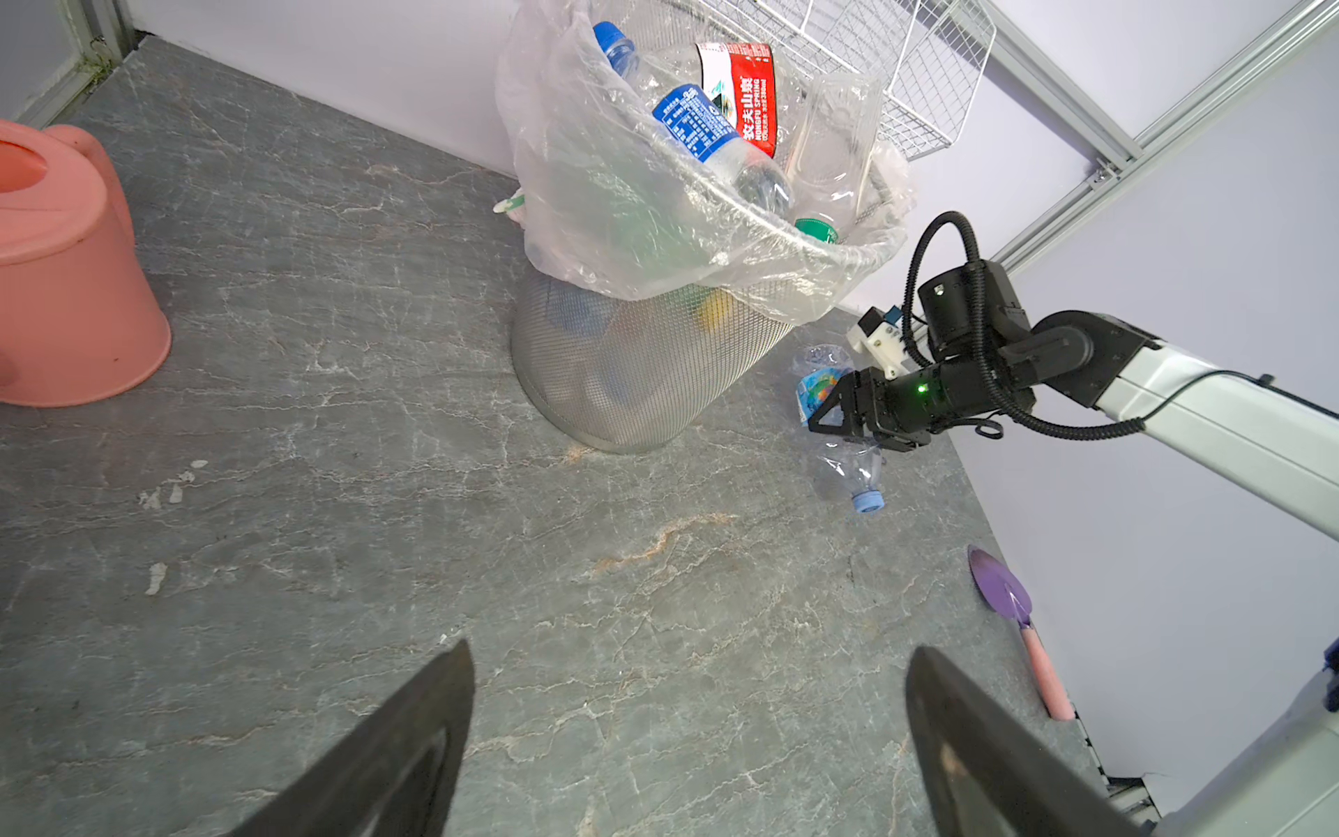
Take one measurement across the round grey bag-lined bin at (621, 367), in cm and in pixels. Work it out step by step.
True size: about 21.2 cm
Opposite edges: (512, 358), (740, 375)
Size in the image = sqrt((740 - 512)^2 + (375 - 358)^2) = 229 px
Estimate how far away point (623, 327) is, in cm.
34.4
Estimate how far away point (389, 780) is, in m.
0.071
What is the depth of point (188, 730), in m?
0.251
